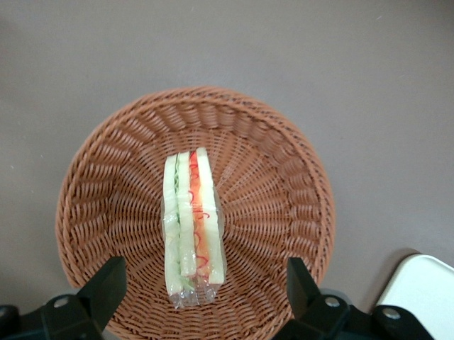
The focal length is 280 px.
Q: How far to the side of the end effector does the basket at <106, 184> lie in m? Digits only. Positive means right.
A: -0.126
Q: how much up/down does the arm need to go, in the gripper's own frame, to face the basket at <106, 184> straight on
Measure in m. Digits only. Count up as positive.
A: 0.015
Q: please estimate depth for the basket at <106, 184>
Measure in m. Digits only.
A: 0.313
